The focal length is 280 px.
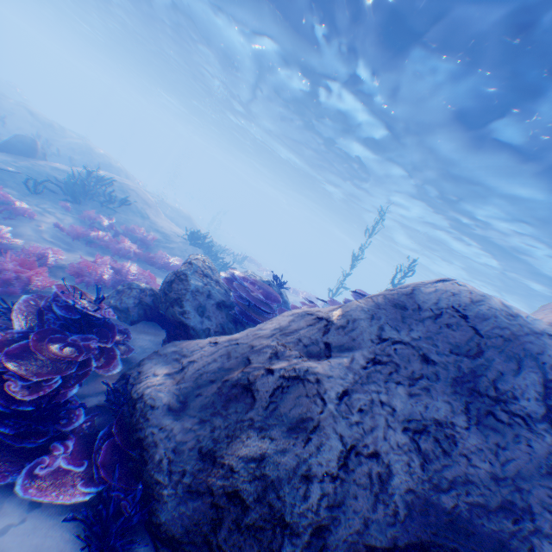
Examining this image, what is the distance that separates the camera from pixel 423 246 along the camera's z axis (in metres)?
28.7

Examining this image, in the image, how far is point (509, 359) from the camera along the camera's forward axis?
3314mm

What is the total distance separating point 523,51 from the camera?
23.4ft

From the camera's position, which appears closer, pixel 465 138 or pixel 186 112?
pixel 465 138

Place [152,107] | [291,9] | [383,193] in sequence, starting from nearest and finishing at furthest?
[291,9] → [383,193] → [152,107]

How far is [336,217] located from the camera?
43.5m

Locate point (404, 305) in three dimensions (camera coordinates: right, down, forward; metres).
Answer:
(1.87, 0.43, 4.01)

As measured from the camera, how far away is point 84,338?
3914 mm

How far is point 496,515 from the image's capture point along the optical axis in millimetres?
2516

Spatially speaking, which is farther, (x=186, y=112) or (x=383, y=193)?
(x=186, y=112)

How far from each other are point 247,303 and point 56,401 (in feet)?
11.3

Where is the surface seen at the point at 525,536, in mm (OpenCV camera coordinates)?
(2156, 2245, 2383)

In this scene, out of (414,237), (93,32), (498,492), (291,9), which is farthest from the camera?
(93,32)

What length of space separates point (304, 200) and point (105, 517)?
156 feet

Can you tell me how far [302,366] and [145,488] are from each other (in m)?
2.16

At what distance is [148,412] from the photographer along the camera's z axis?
3.44 metres

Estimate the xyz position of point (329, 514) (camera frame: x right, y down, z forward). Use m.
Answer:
(0.49, 2.18, 2.52)

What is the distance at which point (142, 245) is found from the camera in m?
12.0

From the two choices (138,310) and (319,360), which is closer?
(319,360)

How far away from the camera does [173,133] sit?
76.6 metres

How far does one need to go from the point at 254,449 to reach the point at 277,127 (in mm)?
24686

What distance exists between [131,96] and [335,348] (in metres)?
76.6

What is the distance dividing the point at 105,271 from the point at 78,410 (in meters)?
4.66
